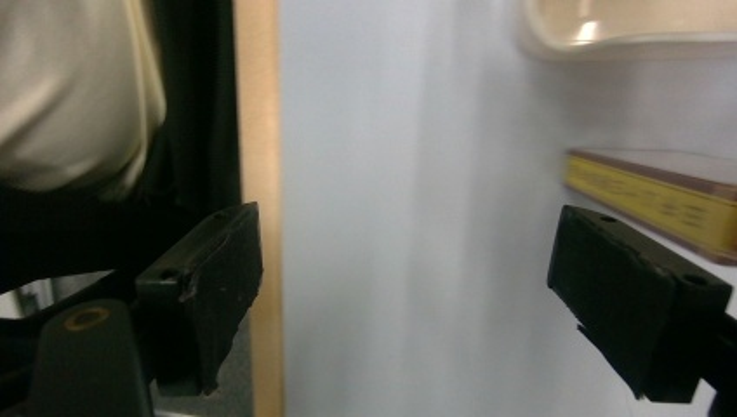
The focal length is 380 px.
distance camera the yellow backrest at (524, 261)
not in the image

The spot at (225, 296) is how far from the spot at (506, 112)?
193 mm

what is distance of the spot at (70, 146) to the camera
267 mm

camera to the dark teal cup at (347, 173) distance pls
not in this picture

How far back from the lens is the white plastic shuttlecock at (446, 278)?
no white plastic shuttlecock in this image

